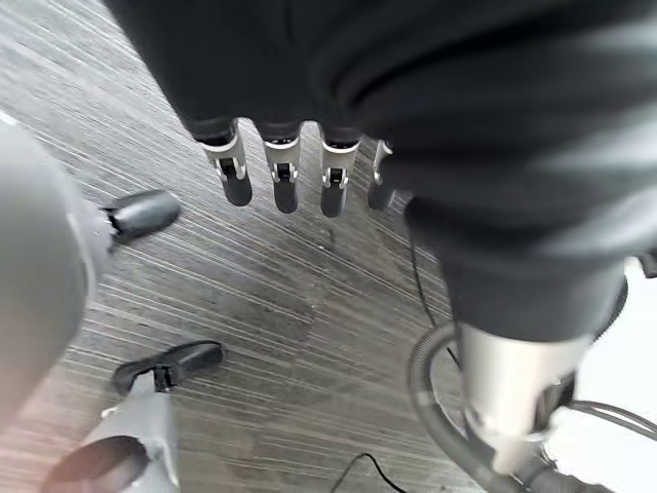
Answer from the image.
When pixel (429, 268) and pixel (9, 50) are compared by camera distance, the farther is pixel (429, 268).
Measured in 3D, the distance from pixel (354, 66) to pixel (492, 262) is 4.8 cm.
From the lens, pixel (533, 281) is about 6.6 cm away.
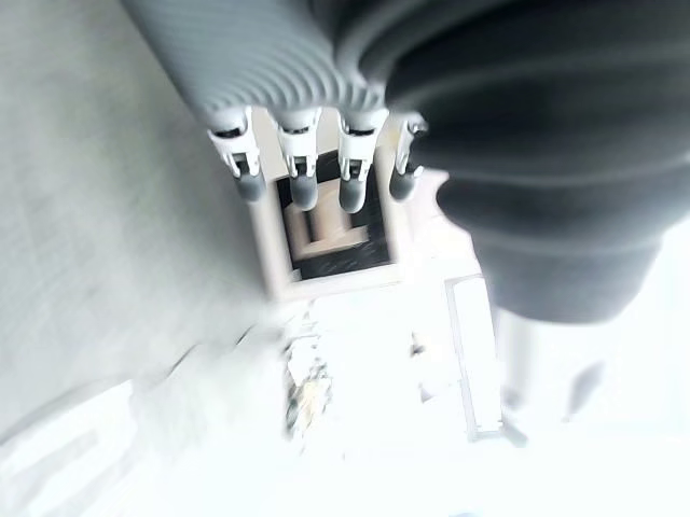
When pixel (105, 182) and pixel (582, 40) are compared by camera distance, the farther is pixel (105, 182).
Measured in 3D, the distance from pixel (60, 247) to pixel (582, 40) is 101.1 cm.
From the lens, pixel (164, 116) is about 108.8 cm away.
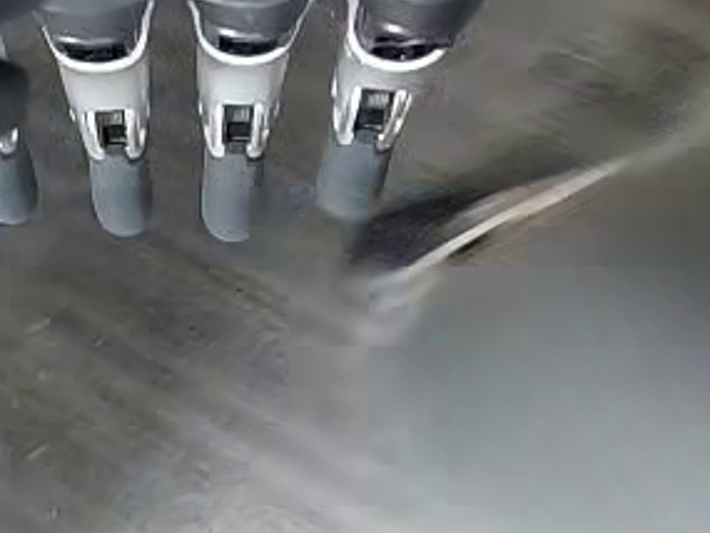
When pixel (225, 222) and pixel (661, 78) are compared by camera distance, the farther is pixel (661, 78).
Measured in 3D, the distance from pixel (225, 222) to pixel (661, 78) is 44.2 cm.
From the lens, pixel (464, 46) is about 58.7 cm away.
